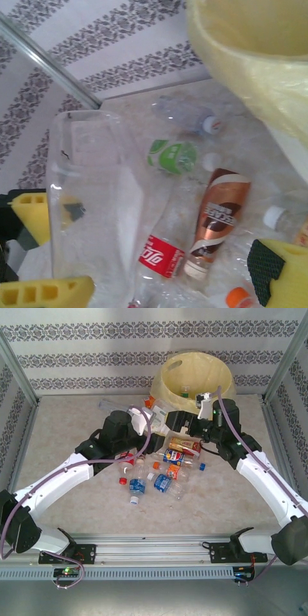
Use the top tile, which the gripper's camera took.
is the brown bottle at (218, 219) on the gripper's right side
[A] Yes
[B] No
[A]
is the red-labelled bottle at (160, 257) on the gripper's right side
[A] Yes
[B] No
[A]
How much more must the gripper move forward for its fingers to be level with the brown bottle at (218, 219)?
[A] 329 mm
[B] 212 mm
[B]
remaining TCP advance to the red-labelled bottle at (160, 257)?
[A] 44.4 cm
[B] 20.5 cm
[B]
